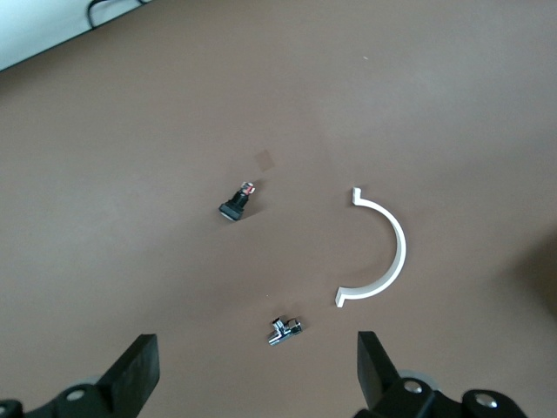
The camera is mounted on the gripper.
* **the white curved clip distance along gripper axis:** 37.1 cm.
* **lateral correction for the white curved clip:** Right.
